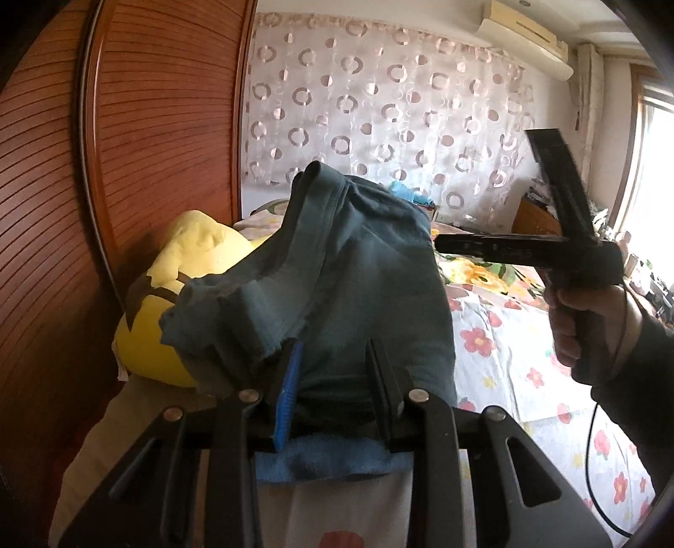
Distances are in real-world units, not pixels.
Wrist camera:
- spatial distance the spot at x=156, y=390 to the spot at x=227, y=118: 36.2 inches
- depth to the spot at x=156, y=390: 14.1 inches
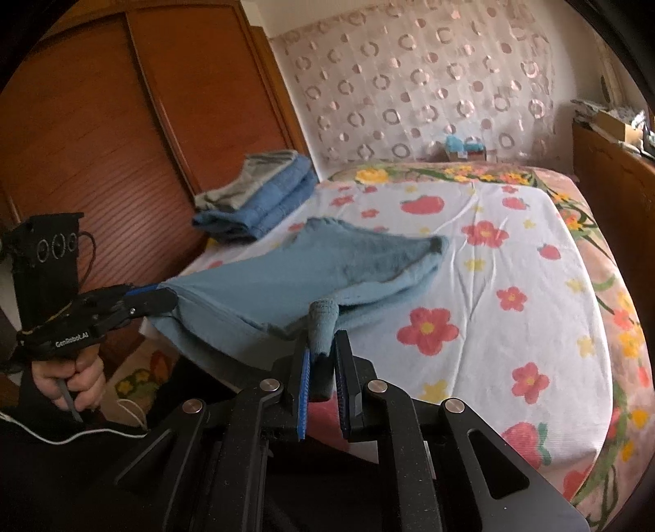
- spatial distance the spot at x=234, y=280 to the spot at x=502, y=237: 13.2 inches
- depth to the spot at x=234, y=280: 9.7 inches
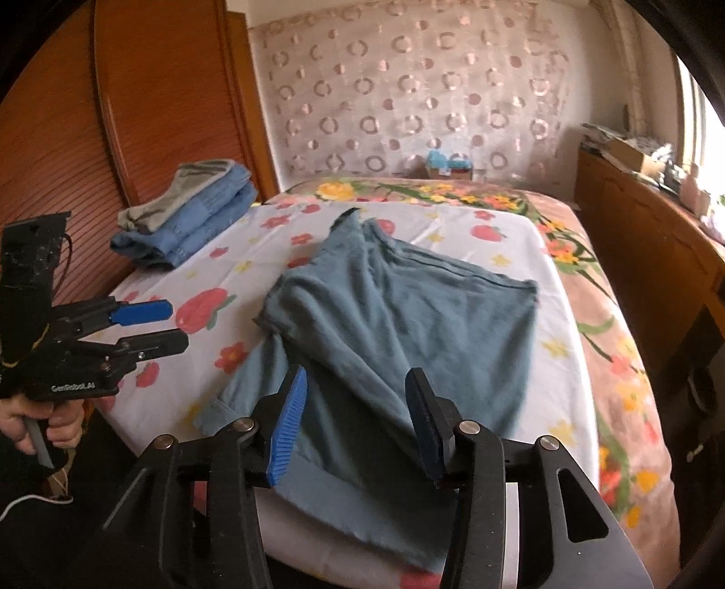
- spatial distance the spot at x=483, y=171 to the spot at x=346, y=76: 47.8 inches
- depth to the spot at x=346, y=76: 60.8 inches
